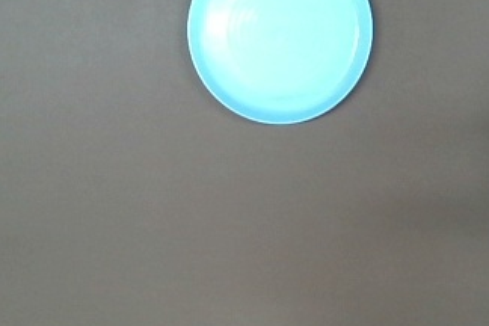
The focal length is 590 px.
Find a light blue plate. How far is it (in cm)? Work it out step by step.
Pixel: (279, 20)
Endpoints: (189, 29), (372, 29)
Span in pixels = 372 - 189 = 183 px
Real span ≈ 18.4 cm
Distance from the camera = focal length × real span / span in pixels = 590 × 18.4 / 183 = 59.3 cm
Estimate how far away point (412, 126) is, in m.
0.61
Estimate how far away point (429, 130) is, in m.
0.61
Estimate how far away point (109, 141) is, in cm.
62.9
